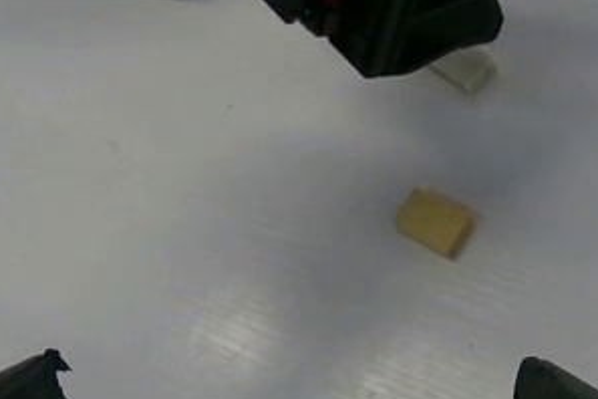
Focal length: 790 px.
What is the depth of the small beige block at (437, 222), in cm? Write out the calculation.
True span ≈ 3.4 cm
Opposite edges: (404, 205), (469, 238)
Apparent span = sqrt((469 - 404)^2 + (238 - 205)^2) = 73 px
Distance from the camera = focal length * true span / apparent span = 790 * 3.4 / 73 = 36.8 cm
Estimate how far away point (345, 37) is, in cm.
29.8
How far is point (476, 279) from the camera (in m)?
0.369
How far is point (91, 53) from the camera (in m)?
0.500
